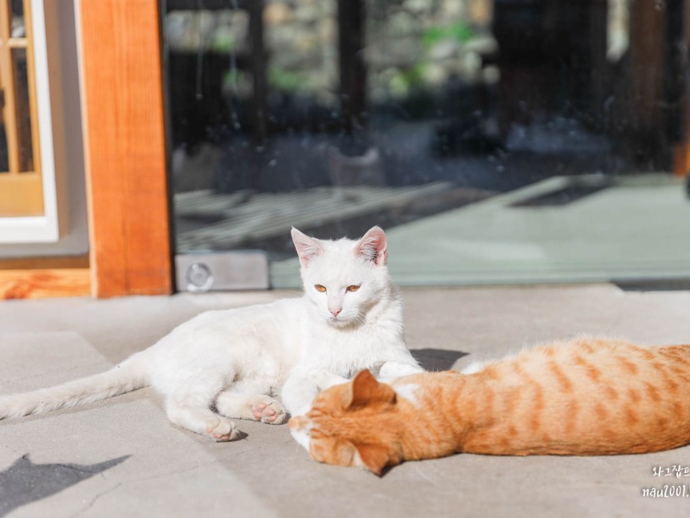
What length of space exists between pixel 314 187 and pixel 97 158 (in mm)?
1322

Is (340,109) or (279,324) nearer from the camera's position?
(279,324)

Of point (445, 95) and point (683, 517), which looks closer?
point (683, 517)

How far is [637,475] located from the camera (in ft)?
7.44

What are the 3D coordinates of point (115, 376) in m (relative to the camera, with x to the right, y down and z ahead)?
(-0.82, 0.42, 2.96)

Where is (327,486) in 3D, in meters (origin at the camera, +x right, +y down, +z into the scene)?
(-0.05, 0.62, 2.25)

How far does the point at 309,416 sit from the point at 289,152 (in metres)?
2.87

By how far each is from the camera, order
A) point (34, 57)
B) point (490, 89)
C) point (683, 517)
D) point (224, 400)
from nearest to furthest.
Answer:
point (683, 517) → point (224, 400) → point (34, 57) → point (490, 89)

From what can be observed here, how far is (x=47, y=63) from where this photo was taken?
4.20m

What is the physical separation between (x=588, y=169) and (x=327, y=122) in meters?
1.64

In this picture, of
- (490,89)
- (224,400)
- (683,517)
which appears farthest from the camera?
(490,89)

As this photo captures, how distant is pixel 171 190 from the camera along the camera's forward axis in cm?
457

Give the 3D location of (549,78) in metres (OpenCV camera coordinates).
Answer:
(1.24, -1.10, 4.99)

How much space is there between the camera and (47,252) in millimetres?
4570

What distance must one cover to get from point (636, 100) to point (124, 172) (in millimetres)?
3052

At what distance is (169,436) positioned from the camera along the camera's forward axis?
2.65 meters

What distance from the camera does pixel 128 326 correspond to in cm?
401

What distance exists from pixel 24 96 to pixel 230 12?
1224 millimetres

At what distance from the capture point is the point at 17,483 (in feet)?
7.66

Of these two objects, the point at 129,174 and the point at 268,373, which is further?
the point at 129,174

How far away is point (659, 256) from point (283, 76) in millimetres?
2489

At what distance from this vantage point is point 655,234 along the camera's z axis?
502cm

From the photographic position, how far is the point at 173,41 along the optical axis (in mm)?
4598
